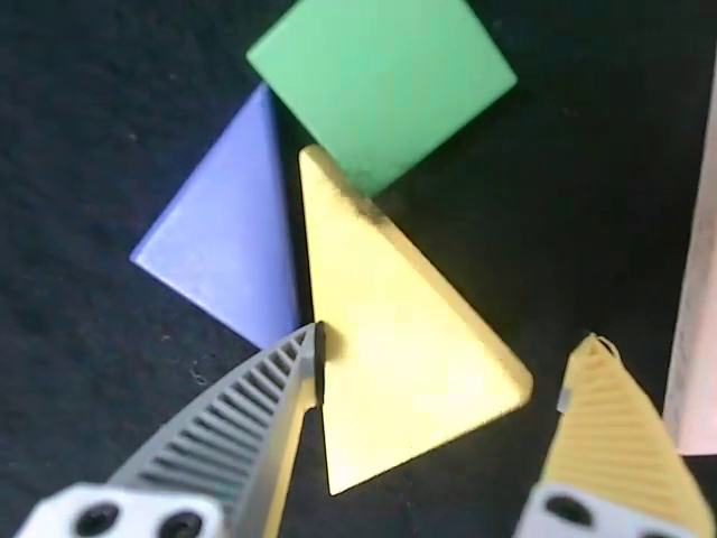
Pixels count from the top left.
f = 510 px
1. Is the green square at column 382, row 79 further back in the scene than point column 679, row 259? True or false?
False.
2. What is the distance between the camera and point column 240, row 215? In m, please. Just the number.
0.105
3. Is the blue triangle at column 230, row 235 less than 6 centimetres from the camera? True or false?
False.
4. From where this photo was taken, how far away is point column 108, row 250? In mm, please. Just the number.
115
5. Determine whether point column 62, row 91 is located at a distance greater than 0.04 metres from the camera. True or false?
True.
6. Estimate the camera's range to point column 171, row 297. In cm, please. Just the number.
12.0
